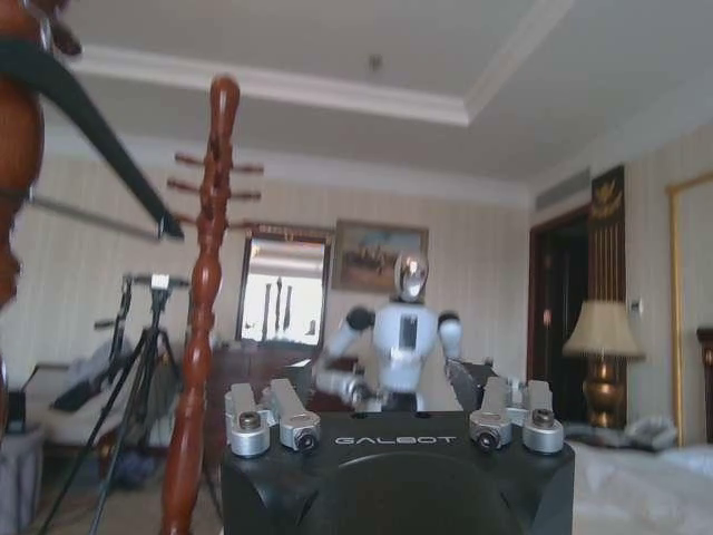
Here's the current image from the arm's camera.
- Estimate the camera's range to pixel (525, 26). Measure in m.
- 2.19m
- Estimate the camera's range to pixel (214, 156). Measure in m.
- 1.24m
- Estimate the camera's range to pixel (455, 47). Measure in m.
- 2.38m
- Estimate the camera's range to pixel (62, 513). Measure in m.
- 2.29m
